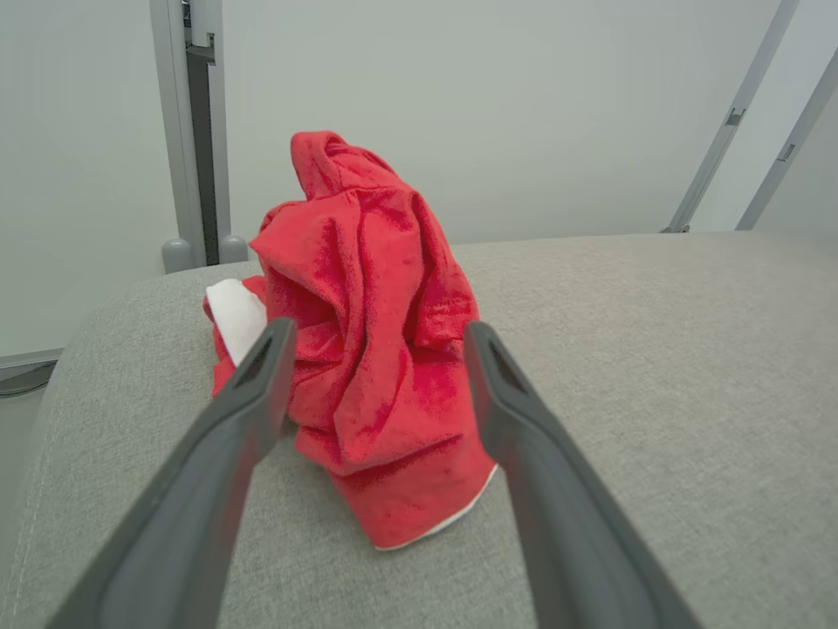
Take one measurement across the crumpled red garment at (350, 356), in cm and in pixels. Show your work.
Real size ~ 9.4 cm
Edges: (291, 418), (451, 252)
Size in the image = sqrt((451 - 291)**2 + (418 - 252)**2) = 231 px
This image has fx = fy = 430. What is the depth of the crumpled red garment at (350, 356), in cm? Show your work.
Depth = focal length * real size / size in the image = 430 * 9.4 / 231 = 17.5 cm
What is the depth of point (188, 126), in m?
0.54
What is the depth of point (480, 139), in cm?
70.5
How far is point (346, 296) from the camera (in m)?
0.16
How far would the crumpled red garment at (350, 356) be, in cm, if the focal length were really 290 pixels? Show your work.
Depth = focal length * real size / size in the image = 290 * 9.4 / 231 = 11.8 cm
